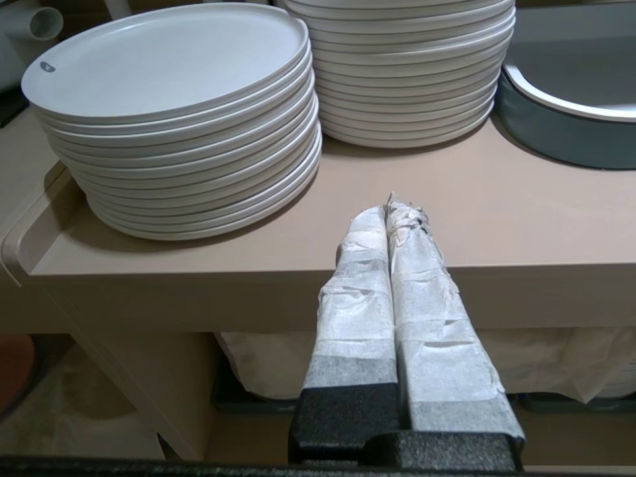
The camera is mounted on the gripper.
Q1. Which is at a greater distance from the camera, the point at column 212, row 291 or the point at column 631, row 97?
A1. The point at column 631, row 97.

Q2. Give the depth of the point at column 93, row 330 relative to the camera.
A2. Approx. 44.4cm.

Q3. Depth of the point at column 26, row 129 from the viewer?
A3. Approx. 56.7cm.

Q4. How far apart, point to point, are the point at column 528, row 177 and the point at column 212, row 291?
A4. Approx. 31.5cm.

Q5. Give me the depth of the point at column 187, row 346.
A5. Approx. 66.4cm.

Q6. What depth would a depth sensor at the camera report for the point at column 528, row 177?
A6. Approx. 39.6cm.

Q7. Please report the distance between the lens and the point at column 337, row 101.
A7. Approx. 42.5cm.

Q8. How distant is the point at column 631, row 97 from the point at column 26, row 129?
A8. Approx. 75.6cm.

